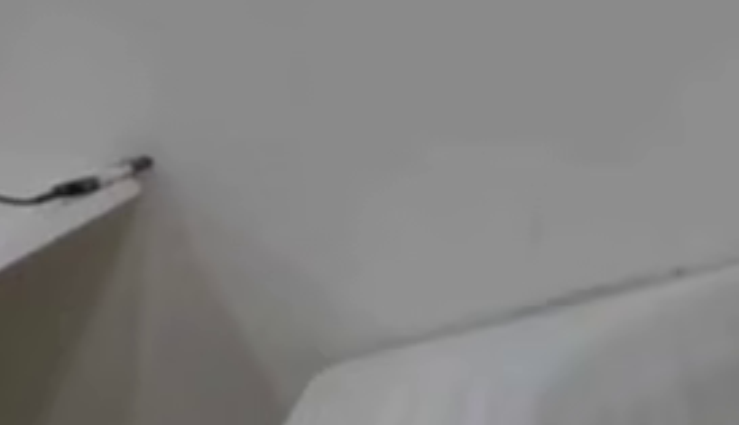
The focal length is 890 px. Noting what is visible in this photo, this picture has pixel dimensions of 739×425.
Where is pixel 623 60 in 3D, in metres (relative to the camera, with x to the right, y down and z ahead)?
(0.198, -0.117, 0.684)

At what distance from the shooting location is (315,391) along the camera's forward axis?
0.74 metres

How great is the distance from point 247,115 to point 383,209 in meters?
0.14

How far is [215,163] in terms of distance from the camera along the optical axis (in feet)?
2.56

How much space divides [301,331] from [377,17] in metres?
0.28

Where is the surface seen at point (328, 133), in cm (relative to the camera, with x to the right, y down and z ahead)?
(-3.1, -6.3, 75.2)

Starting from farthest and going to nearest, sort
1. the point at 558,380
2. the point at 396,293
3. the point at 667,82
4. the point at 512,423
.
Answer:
the point at 396,293
the point at 667,82
the point at 558,380
the point at 512,423

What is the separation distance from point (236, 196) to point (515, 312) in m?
0.26

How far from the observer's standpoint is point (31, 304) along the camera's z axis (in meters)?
0.86

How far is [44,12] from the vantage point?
0.78 metres

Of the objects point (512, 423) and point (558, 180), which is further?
point (558, 180)

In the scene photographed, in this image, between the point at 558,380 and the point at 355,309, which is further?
the point at 355,309

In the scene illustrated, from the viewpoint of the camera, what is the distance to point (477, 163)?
73.1 centimetres

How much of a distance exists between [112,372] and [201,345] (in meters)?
0.10

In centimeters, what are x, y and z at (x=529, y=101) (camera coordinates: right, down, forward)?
(12.9, -8.7, 70.8)

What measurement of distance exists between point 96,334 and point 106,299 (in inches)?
1.51

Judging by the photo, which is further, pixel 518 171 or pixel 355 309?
pixel 355 309

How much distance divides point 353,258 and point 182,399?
0.22m

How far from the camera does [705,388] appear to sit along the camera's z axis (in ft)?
1.72

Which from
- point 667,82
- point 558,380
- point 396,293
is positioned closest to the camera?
point 558,380

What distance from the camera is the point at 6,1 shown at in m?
0.79

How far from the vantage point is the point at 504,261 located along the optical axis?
0.75 meters

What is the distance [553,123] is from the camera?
0.71m
